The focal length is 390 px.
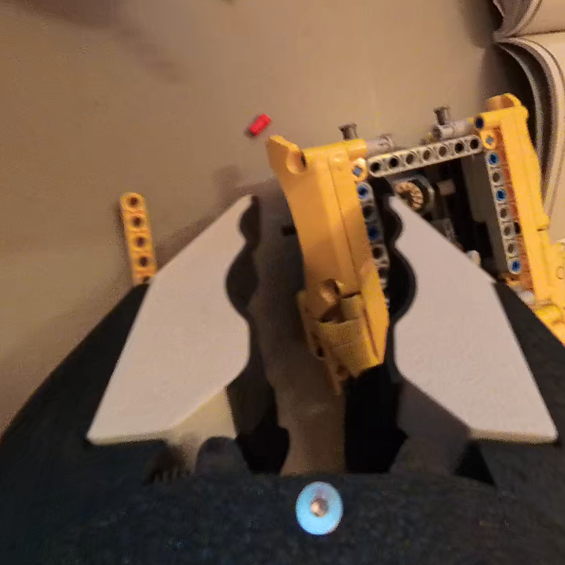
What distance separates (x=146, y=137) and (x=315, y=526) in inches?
6.16

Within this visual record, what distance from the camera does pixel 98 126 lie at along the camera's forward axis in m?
0.159

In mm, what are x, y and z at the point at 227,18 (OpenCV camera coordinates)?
(-24, -118, 163)

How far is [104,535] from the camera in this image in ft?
0.177

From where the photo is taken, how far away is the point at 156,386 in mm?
75

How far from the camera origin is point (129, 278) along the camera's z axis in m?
0.170

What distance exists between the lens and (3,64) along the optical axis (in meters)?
0.149

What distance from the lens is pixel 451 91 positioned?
0.191m

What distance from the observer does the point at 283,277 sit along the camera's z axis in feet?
0.604

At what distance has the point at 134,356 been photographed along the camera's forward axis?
0.263 feet

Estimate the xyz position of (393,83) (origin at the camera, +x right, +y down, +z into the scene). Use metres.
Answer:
(0.057, -0.104, 0.184)

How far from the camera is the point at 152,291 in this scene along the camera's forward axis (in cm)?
9.4

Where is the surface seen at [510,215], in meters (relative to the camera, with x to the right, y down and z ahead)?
(0.101, -0.031, 0.158)
